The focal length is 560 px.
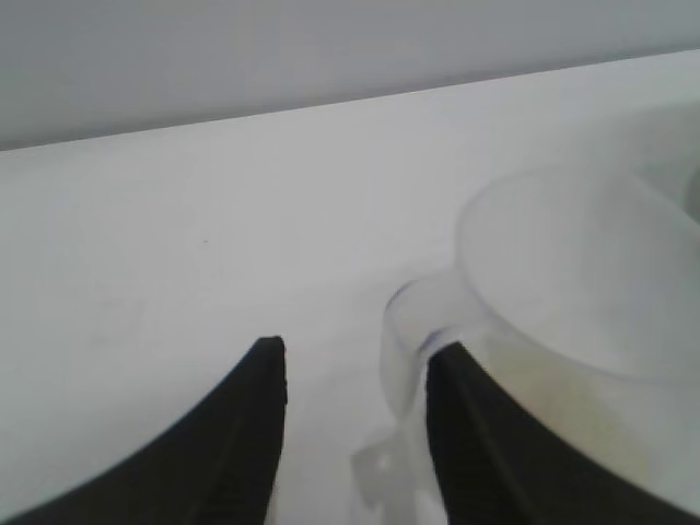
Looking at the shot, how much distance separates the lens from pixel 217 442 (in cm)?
7.9

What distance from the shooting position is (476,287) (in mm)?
241

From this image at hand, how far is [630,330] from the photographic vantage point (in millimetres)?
221

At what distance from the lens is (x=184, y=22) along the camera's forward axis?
0.326 metres

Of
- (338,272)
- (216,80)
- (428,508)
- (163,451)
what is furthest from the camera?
(216,80)

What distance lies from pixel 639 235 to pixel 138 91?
0.286m

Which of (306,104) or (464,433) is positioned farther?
(306,104)

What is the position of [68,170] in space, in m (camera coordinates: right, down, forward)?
(-0.159, -0.043, 0.314)

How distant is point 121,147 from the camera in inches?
13.01

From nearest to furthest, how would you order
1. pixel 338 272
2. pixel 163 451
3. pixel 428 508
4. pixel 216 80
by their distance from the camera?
1. pixel 163 451
2. pixel 428 508
3. pixel 338 272
4. pixel 216 80

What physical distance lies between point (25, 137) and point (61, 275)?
0.125 meters

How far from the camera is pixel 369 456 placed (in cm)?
18.3

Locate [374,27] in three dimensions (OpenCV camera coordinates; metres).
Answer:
(0.011, -0.141, 0.364)

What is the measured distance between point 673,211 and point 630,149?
2.27 inches

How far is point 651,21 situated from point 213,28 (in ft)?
1.021

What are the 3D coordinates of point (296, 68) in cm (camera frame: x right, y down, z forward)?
(-3.9, -11.6, 36.5)

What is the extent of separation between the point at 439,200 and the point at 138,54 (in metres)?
0.193

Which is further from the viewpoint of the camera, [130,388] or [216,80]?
[216,80]

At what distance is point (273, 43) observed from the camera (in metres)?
0.351

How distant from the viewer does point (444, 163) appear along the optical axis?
31.4 cm

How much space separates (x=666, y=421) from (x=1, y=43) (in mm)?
349

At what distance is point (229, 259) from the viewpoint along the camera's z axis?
0.844ft

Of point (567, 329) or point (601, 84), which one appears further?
point (601, 84)
